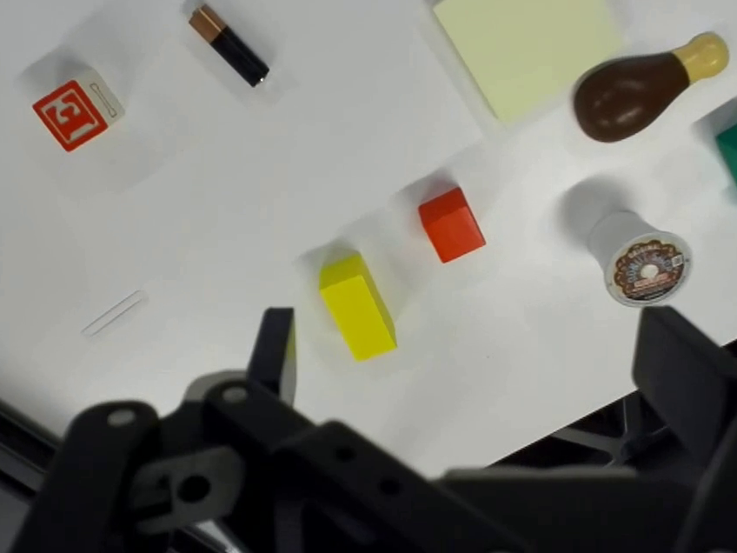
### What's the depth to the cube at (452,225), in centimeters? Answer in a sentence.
In camera coordinates, the cube at (452,225) has a depth of 36.9 centimeters.

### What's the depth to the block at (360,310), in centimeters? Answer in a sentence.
In camera coordinates, the block at (360,310) has a depth of 39.8 centimeters.

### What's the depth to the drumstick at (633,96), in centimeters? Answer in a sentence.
In camera coordinates, the drumstick at (633,96) has a depth of 35.1 centimeters.

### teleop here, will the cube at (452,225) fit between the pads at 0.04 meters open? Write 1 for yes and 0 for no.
1

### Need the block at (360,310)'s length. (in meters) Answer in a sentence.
Lengthwise, the block at (360,310) comes in at around 0.068 meters.

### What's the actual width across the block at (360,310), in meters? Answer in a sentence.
The real width of the block at (360,310) is roughly 0.034 meters.

